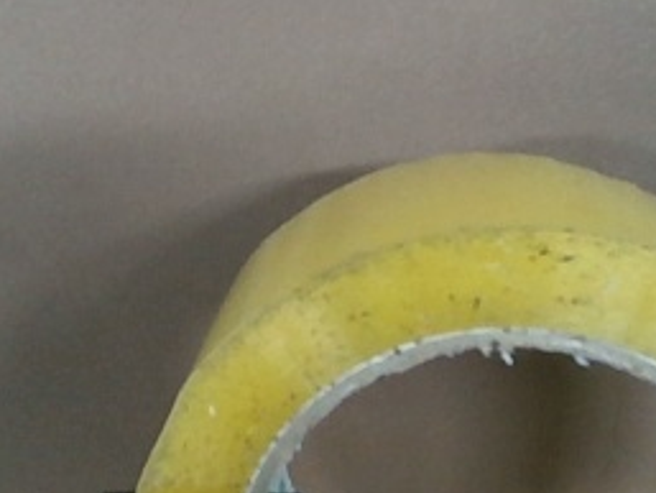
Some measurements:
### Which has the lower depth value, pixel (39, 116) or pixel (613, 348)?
Pixel (613, 348)

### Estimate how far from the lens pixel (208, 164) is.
227 mm

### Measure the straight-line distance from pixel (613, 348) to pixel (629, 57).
96 mm

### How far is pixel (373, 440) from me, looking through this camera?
228 mm

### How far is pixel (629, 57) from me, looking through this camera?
216 mm

